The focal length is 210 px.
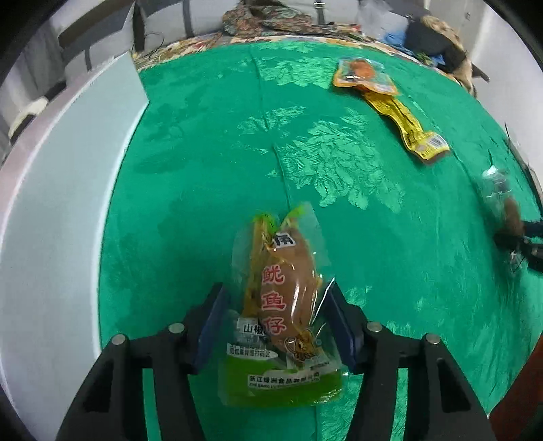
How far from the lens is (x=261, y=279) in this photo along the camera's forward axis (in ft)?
0.36

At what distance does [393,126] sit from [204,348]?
0.27 m

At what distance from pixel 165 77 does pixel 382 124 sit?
1.202 feet

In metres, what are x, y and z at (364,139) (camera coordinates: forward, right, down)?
(0.182, 0.091, -0.095)

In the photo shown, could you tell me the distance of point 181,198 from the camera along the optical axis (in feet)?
0.50

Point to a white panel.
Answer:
(51,237)

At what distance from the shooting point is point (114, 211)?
0.15 metres

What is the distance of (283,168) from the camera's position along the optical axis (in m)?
0.16

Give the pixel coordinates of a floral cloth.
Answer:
(190,44)

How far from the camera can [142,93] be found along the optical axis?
20.2 centimetres

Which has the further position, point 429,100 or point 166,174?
point 429,100

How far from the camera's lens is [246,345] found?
0.10 metres

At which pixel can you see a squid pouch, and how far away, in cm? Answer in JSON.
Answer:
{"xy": [283, 312], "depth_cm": 9.8}

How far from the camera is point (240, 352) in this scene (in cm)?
9.6

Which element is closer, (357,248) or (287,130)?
(357,248)

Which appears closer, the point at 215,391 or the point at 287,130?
the point at 215,391

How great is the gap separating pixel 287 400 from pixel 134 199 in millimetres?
190

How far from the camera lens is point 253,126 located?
18.7 centimetres

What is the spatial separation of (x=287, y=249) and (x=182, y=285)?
74 mm

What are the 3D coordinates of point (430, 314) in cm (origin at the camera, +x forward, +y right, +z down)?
(11.4, 11.5, 6.0)

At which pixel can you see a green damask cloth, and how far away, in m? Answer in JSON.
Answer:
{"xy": [339, 163], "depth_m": 0.167}
